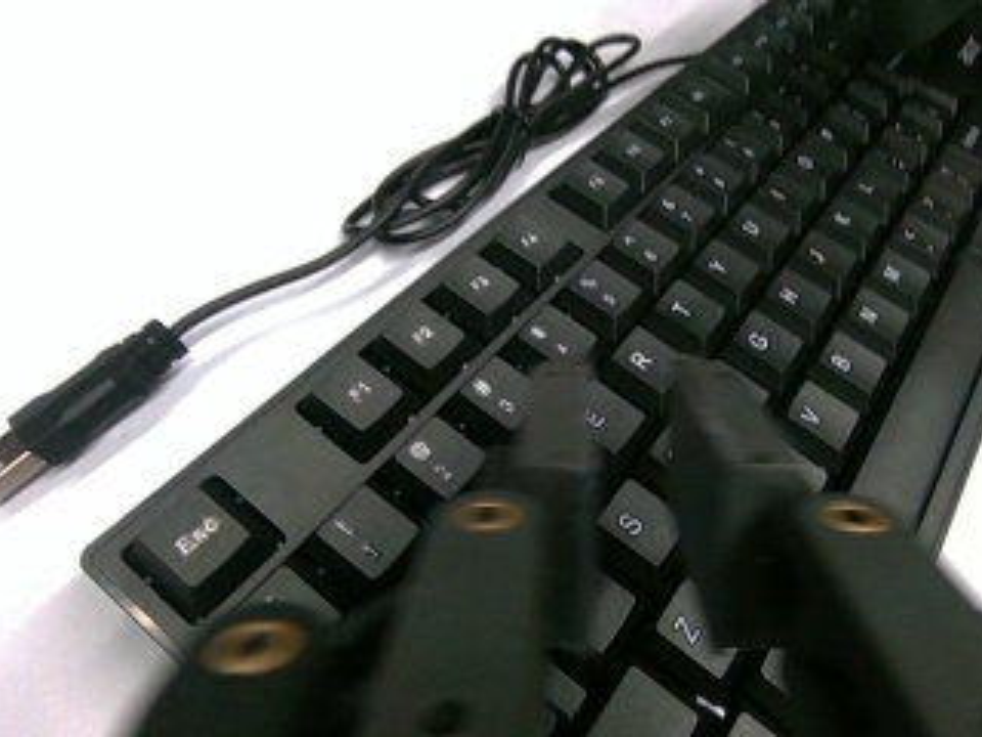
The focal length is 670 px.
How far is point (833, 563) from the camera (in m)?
0.062
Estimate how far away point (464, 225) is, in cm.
19.4
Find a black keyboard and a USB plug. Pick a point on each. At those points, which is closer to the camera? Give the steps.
Black keyboard: at (793, 228), depth ≈ 18.6 cm
USB plug: at (56, 422), depth ≈ 13.3 cm
Compare the depths: 13.3 < 18.6
Closer: USB plug
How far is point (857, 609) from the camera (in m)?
0.056
